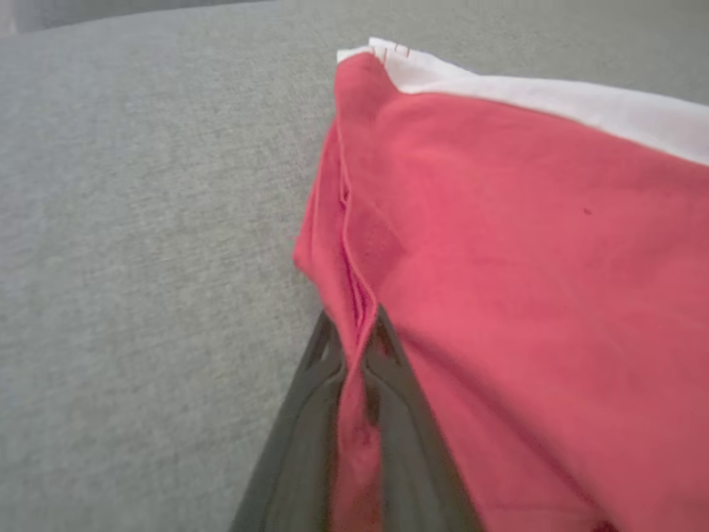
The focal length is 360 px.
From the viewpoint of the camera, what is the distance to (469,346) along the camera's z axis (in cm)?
9.2

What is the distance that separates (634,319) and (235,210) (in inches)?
5.00

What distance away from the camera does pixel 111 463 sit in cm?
8.2

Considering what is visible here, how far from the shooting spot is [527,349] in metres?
0.093

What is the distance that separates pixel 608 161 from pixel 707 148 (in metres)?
0.045

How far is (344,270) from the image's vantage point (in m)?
0.093

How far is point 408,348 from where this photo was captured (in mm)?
93

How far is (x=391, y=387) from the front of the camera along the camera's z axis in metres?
0.072

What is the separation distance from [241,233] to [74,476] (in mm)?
76

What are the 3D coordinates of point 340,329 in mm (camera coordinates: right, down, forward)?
(-3, 15, 85)

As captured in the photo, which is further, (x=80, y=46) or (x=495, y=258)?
(x=80, y=46)

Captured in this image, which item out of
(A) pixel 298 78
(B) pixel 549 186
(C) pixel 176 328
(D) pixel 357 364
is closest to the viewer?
(D) pixel 357 364

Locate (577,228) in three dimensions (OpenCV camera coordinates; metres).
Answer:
(0.073, -0.012, 0.118)

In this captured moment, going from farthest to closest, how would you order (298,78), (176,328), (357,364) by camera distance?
(298,78), (176,328), (357,364)

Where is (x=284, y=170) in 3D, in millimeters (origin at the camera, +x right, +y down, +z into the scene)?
(-25, -34, 129)

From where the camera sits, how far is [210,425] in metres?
0.088

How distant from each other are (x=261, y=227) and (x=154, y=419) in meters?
0.062

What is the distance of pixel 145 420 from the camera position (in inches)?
3.43

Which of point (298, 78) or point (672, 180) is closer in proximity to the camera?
point (672, 180)

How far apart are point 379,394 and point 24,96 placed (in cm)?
17.9

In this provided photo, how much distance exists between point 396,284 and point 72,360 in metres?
0.089

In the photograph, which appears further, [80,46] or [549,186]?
[80,46]

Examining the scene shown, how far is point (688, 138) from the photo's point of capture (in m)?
0.134
